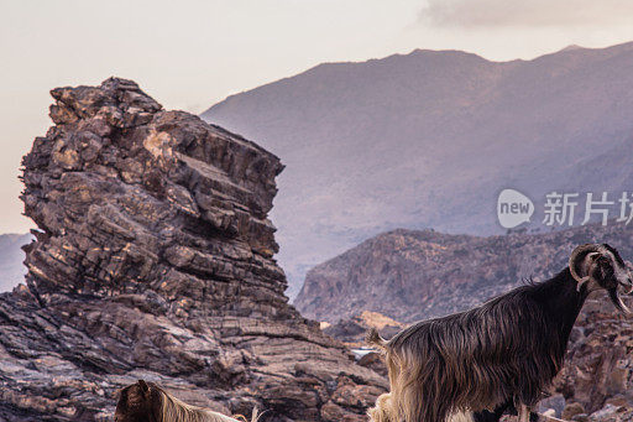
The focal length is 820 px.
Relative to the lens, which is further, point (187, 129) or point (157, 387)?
point (187, 129)

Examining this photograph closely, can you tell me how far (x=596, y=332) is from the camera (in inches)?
1063

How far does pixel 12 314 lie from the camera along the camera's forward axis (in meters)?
31.7

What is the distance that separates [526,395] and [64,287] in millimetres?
29888

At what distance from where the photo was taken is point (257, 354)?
35187 millimetres

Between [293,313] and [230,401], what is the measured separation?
35.6 feet

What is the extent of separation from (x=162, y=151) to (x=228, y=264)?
6293 millimetres

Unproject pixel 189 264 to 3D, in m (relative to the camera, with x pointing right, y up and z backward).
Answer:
(-5.78, -2.42, -37.05)

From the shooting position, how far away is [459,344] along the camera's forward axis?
10323mm

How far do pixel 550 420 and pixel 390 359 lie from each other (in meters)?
5.31

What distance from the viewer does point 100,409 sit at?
27184 millimetres

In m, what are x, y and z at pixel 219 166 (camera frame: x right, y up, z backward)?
(-4.91, 2.25, -41.12)

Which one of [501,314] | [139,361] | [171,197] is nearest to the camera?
[501,314]

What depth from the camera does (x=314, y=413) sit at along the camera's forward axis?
32.5 meters

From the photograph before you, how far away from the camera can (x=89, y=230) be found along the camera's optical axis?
3673 centimetres

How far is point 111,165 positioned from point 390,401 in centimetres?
3044

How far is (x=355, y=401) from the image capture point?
109ft

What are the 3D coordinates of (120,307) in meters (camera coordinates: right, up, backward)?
(-8.34, -4.11, -34.46)

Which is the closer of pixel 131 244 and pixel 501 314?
pixel 501 314

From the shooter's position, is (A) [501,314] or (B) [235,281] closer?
(A) [501,314]

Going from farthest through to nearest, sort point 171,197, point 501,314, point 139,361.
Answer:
point 171,197
point 139,361
point 501,314

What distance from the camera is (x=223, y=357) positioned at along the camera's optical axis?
32.9m

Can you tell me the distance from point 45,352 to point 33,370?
6.16 ft
